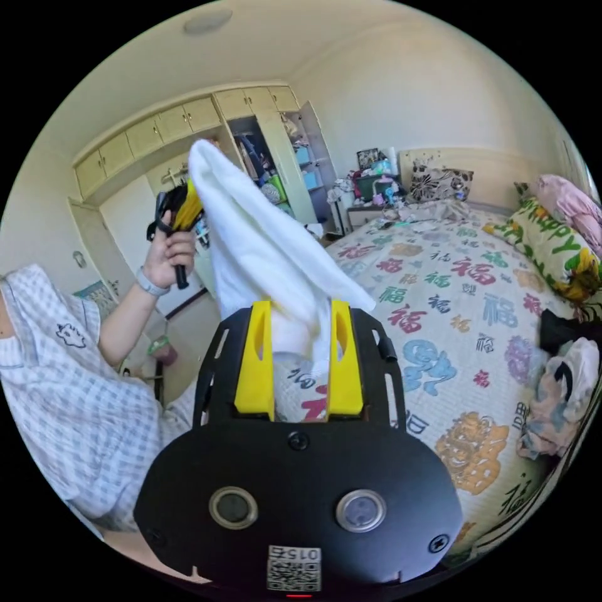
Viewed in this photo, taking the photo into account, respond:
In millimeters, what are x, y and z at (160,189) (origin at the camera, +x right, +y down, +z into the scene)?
(-1949, -1611, 1683)

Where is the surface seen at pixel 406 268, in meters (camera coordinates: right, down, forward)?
(0.448, -0.156, 0.656)

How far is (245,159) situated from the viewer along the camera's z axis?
5.799 ft

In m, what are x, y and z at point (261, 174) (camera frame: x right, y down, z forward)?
(-0.509, -1.770, 1.976)

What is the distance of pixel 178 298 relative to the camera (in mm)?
2469

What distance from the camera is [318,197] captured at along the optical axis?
2.616 meters

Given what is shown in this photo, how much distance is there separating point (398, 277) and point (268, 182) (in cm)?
232.1

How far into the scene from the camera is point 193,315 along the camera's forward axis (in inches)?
88.15

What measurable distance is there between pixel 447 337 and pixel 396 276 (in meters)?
0.336

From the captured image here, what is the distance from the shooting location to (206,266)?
2108mm

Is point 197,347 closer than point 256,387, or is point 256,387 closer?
point 256,387

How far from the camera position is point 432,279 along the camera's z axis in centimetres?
54.0

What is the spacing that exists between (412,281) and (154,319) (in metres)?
2.842

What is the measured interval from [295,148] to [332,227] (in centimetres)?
140.9

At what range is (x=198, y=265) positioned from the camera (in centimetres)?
204.8

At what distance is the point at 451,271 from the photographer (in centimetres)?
53.1

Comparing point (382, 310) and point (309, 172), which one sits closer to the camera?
point (382, 310)

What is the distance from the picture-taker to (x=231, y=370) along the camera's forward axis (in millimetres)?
71

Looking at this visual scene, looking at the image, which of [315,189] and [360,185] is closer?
[360,185]

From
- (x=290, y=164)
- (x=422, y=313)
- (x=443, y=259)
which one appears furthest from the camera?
(x=290, y=164)

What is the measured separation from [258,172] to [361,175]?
1.330m

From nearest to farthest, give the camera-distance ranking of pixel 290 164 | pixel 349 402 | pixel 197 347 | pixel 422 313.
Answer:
pixel 349 402 → pixel 422 313 → pixel 197 347 → pixel 290 164

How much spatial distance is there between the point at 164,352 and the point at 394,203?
2.694 meters
